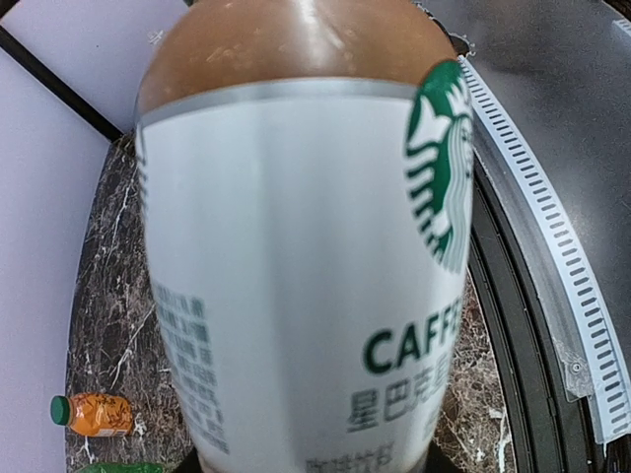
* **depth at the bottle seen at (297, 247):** 4.9 cm.
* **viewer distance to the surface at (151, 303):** 47.9 cm.
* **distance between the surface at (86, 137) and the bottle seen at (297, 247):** 97.4 cm.
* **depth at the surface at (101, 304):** 53.2 cm.
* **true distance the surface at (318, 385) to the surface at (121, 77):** 94.0 cm.
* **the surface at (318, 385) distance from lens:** 5.3 cm.
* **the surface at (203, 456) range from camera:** 6.5 cm.
